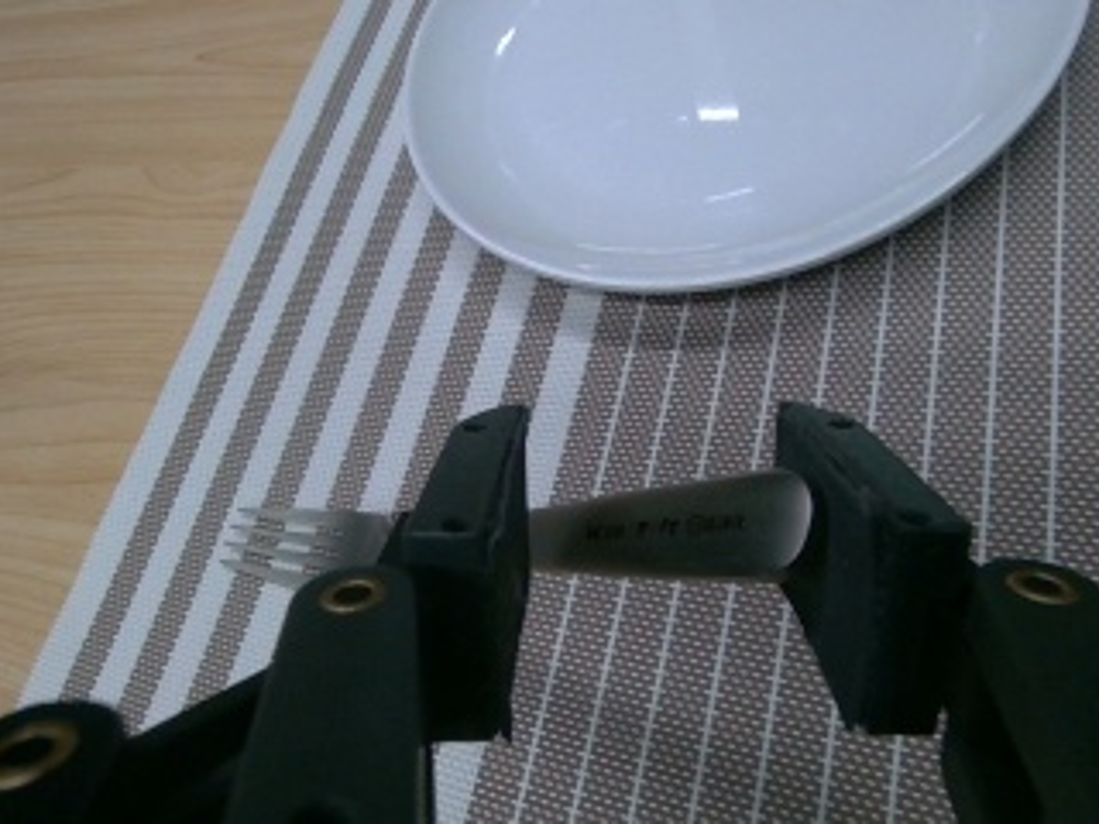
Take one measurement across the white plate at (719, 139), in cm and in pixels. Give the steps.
Real size ~ 16.7 cm
Edge pixels: (410, 145), (1001, 145)
Size in the image = 1001 - 410 = 591 px
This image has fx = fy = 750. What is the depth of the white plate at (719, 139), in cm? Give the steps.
Distance from the camera = focal length * real size / size in the image = 750 * 16.7 / 591 = 21.2 cm
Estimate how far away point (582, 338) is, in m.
0.212
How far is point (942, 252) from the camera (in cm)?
19.0
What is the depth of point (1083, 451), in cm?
16.3
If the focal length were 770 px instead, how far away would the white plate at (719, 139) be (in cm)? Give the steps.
Distance from the camera = focal length * real size / size in the image = 770 * 16.7 / 591 = 21.8 cm
